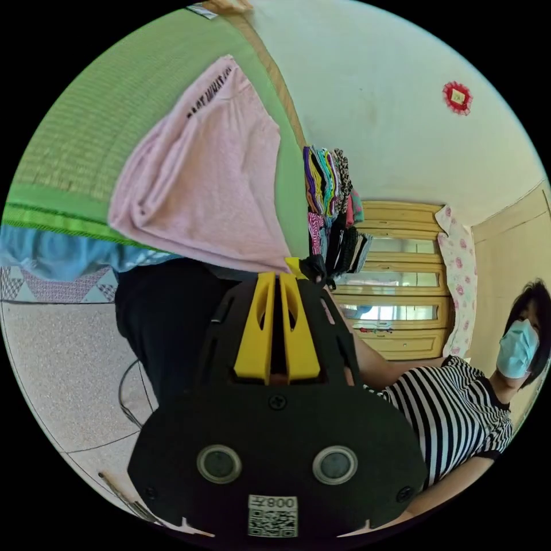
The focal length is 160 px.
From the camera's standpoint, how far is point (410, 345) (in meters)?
2.116

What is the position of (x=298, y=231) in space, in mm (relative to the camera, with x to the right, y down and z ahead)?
(140, -333, 1044)

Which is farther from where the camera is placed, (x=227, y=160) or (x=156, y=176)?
(x=227, y=160)

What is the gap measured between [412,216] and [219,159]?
330.9cm

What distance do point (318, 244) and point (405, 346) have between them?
2.392m

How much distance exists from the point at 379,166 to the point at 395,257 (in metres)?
1.502

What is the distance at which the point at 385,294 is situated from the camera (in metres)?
2.368

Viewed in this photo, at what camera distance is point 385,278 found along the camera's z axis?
2386 mm

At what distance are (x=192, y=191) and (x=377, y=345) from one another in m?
3.101

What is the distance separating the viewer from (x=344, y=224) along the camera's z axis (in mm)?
2065

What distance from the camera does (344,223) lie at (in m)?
2.062

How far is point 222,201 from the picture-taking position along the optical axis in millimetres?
306

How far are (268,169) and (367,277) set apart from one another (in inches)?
99.60

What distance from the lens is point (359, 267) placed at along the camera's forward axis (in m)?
1.984

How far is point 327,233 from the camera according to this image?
2029mm

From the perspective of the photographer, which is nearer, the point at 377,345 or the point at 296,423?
the point at 296,423

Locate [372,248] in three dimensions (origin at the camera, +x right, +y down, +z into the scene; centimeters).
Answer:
(162.7, -56.2, 247.1)

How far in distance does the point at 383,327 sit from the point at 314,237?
6.774ft

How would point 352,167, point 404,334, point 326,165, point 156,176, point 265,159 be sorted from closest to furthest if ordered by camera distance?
point 156,176, point 265,159, point 326,165, point 352,167, point 404,334

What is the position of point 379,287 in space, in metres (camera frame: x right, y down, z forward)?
(1.713, 0.108, 2.413)

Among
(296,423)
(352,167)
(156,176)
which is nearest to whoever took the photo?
(296,423)

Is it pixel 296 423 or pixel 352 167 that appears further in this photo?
pixel 352 167

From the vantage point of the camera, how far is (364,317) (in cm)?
248.3
